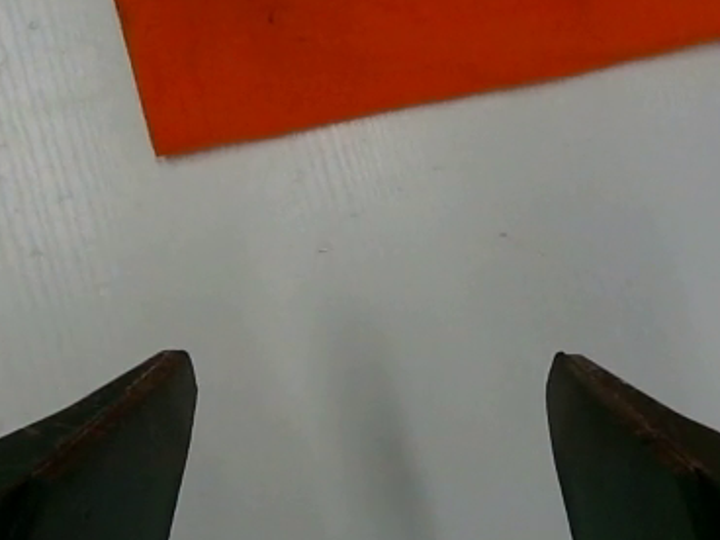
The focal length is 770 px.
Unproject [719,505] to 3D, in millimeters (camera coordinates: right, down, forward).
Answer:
(36, 23, 76)

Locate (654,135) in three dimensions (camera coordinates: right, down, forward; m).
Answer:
(0.113, -0.052, 0.294)

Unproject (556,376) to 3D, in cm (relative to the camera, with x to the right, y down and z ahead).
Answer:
(3.6, 1.9, 14.0)

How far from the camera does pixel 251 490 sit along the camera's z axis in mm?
284

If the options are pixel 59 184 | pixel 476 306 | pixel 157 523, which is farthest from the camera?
pixel 476 306

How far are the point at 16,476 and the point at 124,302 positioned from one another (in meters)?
0.192

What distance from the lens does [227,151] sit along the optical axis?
27.4 centimetres

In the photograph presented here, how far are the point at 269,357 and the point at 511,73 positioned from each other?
136 millimetres

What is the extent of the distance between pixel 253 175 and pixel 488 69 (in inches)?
3.68

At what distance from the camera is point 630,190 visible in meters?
0.294

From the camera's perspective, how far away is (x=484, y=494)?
29.6 cm

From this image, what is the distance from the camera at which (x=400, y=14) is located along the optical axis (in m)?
0.274

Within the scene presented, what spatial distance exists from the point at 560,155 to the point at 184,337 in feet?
0.506

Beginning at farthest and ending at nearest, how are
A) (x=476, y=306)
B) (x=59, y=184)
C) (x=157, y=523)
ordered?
(x=476, y=306) → (x=59, y=184) → (x=157, y=523)

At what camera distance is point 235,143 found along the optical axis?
273 millimetres

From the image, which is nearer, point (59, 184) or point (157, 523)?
point (157, 523)

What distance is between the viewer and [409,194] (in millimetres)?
283

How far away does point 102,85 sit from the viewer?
26.6cm

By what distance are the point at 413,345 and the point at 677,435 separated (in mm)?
191

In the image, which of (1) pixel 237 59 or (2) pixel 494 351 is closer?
(1) pixel 237 59

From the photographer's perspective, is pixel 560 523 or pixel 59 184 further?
pixel 560 523

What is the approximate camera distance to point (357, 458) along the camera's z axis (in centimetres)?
28.8

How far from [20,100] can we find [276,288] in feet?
0.358
